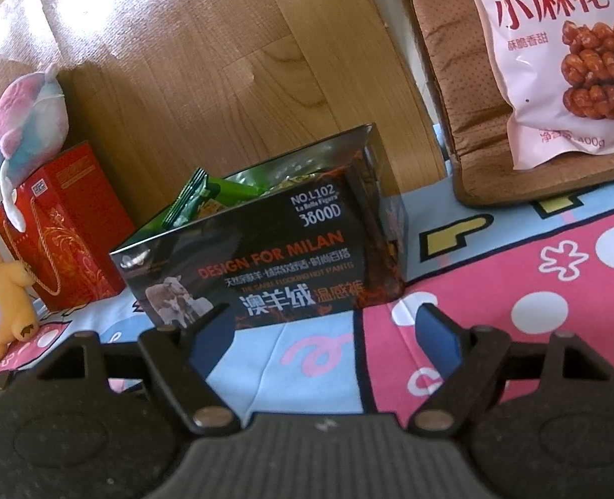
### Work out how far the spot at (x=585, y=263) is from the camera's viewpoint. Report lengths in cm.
15.3 centimetres

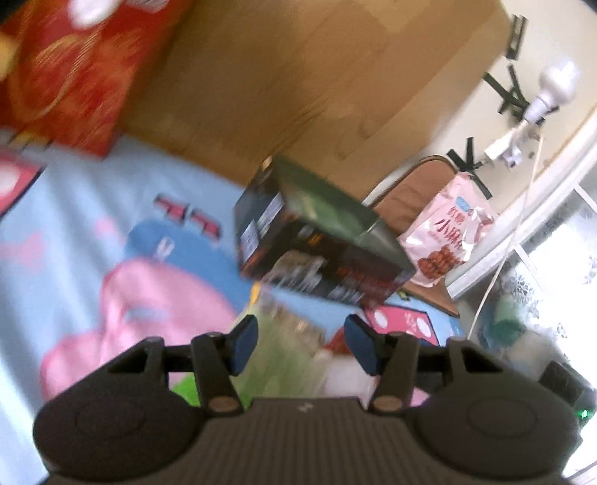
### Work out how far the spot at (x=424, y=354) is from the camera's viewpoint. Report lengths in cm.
8.5 centimetres

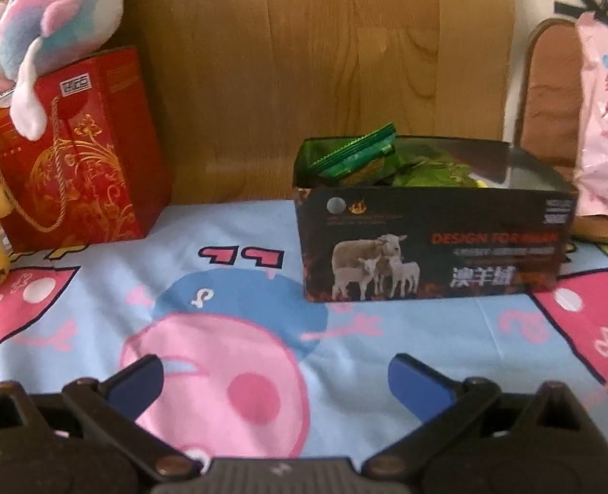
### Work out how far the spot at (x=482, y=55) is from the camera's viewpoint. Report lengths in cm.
31.7 centimetres

